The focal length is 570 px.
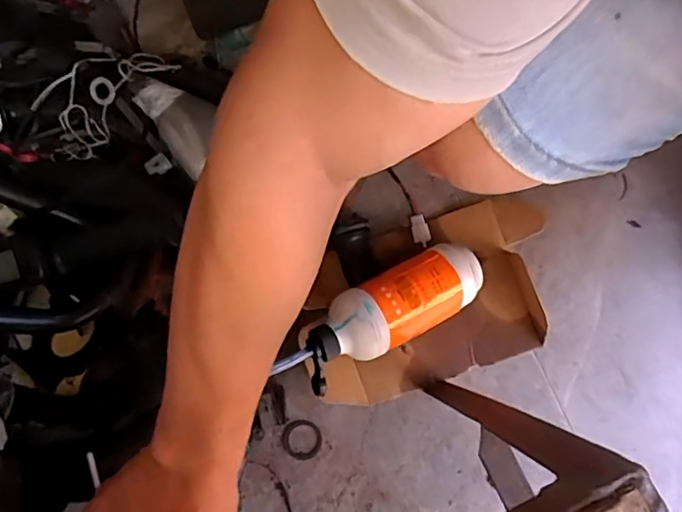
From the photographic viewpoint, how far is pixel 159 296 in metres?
0.49

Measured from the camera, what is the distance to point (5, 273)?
1.519 feet

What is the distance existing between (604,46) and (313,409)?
423 mm

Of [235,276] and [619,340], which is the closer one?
[235,276]

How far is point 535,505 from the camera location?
21.6 centimetres

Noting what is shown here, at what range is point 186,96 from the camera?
0.55 metres

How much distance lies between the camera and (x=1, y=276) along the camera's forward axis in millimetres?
463

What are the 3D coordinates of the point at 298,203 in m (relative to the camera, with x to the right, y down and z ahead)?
(-0.022, -0.027, 0.292)

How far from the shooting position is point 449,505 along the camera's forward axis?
0.55 meters

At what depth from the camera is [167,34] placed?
64.3 centimetres

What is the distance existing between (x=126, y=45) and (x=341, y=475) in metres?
0.50

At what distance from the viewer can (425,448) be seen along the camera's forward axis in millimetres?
558

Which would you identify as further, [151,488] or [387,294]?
[387,294]

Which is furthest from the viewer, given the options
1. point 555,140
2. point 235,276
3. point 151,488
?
point 151,488

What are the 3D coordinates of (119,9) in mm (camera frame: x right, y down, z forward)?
(-253, -282, 655)

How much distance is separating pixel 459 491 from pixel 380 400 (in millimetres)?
117

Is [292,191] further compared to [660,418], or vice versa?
[660,418]

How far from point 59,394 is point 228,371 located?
30.5 centimetres

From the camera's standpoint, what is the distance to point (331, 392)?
1.755 ft

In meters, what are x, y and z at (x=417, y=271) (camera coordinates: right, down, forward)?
(0.069, 0.014, 0.514)

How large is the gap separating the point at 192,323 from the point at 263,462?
28.1 centimetres

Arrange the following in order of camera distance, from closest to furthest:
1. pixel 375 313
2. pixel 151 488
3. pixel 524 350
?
pixel 151 488, pixel 375 313, pixel 524 350
